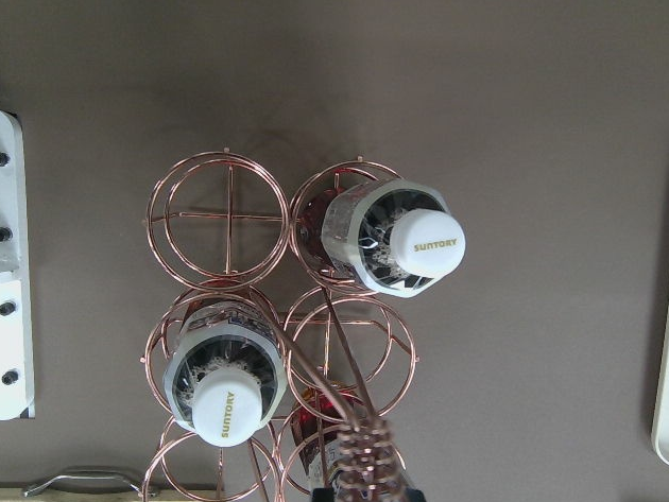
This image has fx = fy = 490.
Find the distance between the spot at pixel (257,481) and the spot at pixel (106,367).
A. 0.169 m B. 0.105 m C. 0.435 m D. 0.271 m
A
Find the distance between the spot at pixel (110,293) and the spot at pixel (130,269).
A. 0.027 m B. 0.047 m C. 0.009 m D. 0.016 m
A
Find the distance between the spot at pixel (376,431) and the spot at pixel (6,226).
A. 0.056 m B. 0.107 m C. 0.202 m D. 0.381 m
D
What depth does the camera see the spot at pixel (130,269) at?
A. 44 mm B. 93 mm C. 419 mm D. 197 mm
C
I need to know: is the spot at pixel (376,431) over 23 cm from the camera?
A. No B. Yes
A
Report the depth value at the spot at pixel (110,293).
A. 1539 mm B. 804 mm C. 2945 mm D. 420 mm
D
